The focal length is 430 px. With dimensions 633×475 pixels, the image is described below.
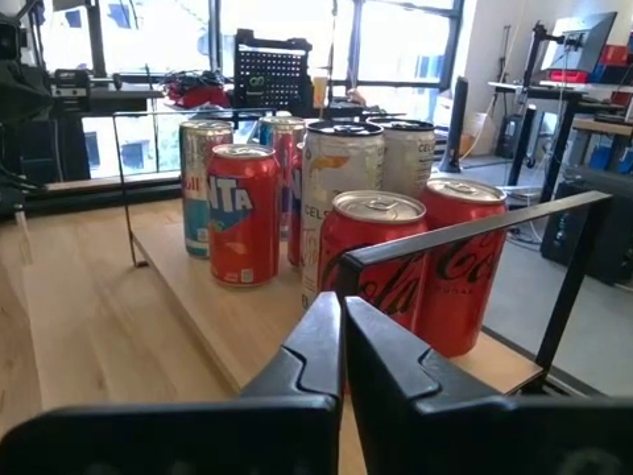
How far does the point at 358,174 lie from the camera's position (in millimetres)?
278

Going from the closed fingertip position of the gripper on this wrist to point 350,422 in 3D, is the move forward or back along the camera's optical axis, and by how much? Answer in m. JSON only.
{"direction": "forward", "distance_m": 0.151}

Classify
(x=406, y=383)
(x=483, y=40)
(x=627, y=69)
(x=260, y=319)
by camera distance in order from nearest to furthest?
1. (x=406, y=383)
2. (x=260, y=319)
3. (x=627, y=69)
4. (x=483, y=40)

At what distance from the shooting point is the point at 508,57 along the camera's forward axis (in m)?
5.115

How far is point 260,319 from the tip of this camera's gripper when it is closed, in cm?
25.7

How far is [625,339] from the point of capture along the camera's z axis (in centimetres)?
197.0

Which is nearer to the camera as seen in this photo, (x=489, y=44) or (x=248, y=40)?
(x=248, y=40)

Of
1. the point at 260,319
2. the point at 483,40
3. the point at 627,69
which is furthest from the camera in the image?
the point at 483,40

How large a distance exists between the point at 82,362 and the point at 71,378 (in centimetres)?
1.9

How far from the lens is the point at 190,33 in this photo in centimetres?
348.3

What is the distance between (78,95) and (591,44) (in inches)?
139.26

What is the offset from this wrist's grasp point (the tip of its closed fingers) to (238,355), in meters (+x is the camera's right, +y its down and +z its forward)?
(-0.066, 0.067, 0.202)

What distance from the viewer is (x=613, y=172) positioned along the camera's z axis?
2897 mm

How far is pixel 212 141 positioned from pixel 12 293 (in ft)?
0.893

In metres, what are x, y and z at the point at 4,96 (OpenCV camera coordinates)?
(-0.334, -0.150, 0.448)

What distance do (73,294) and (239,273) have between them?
8.17 inches

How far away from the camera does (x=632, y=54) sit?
289.0cm

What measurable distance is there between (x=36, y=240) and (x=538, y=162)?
14.630 feet

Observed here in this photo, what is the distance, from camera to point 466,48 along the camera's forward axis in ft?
16.002

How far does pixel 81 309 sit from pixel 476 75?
17.894 feet

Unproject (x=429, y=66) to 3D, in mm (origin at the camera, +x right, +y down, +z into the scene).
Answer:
(1297, -1968, 4943)

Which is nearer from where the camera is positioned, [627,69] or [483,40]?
[627,69]

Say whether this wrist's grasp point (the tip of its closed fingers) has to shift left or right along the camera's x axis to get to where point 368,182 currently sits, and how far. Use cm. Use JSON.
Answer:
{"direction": "right", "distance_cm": 2.5}

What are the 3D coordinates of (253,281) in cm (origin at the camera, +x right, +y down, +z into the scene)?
(-5.7, 4.0, 38.6)

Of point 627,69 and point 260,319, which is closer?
point 260,319

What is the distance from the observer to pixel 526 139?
3678 mm

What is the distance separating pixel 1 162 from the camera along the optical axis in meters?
0.623
